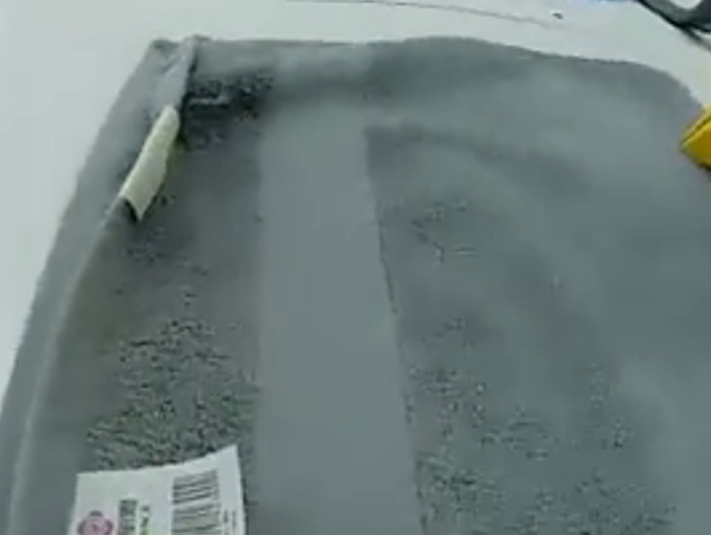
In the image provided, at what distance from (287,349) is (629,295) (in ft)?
0.42

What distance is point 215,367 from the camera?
14.4 centimetres

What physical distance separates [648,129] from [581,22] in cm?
22.3

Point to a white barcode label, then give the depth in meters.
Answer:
(159,520), 0.111 meters

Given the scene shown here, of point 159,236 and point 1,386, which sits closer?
point 1,386

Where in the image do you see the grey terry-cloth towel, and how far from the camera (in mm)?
[471,378], 155 mm

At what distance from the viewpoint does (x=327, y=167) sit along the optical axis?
213 millimetres

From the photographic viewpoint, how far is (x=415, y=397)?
0.485ft

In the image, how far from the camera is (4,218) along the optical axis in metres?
0.20

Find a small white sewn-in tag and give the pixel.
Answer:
(151, 159)

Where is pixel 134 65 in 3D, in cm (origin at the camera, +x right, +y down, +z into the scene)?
(-12.1, -11.9, 29.2)

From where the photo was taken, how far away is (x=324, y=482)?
12.6cm

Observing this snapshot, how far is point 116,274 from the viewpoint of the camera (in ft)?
0.52

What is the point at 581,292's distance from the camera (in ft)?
0.62

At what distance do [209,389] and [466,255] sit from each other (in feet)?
0.32

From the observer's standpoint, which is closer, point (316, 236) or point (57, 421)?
point (57, 421)

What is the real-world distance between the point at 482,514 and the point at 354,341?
0.06 m

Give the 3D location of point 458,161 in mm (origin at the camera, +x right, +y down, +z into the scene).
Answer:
(43, -45, 232)

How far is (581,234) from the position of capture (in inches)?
8.47

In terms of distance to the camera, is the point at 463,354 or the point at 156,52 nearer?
the point at 463,354
